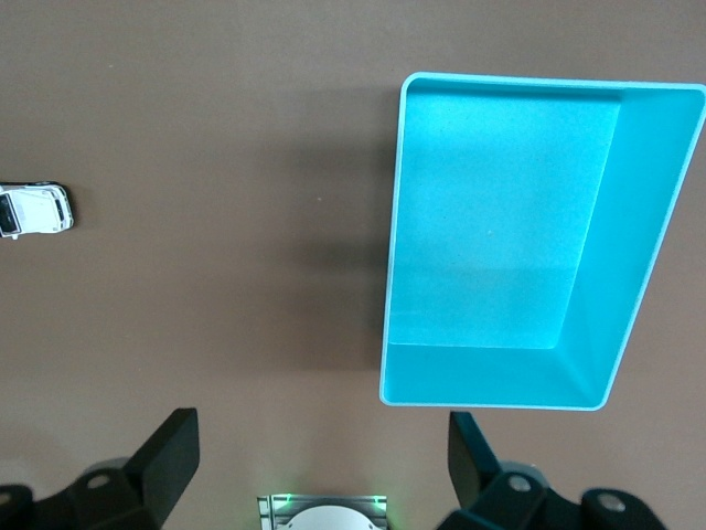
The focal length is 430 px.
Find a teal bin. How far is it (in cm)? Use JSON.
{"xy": [537, 187], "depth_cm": 45.4}
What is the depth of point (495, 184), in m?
0.454
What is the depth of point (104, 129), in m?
0.432
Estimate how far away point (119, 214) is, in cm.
46.8
